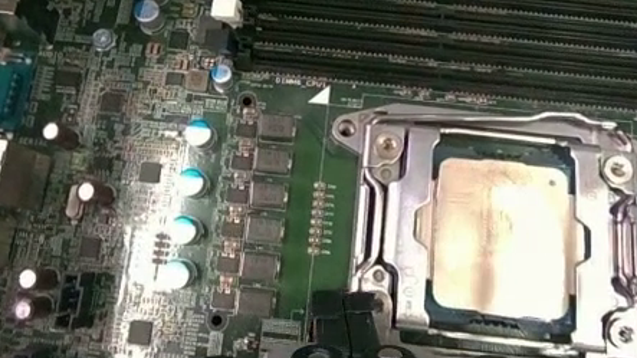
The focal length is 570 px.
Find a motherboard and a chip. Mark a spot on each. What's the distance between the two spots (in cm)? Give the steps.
Motherboard: pixel (216, 163), depth ≈ 17.6 cm
Chip: pixel (255, 301), depth ≈ 16.1 cm
Difference in the image plane ≈ 4.0 cm
Depth difference = 17.6 - 16.1 = 1.5 cm
Total distance = √(difference in the image plane² + depth difference²) = √(4.0² + 1.5²) = 4.3 cm
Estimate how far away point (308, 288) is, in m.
0.166
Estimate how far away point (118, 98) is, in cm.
18.2
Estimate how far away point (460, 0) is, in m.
0.188
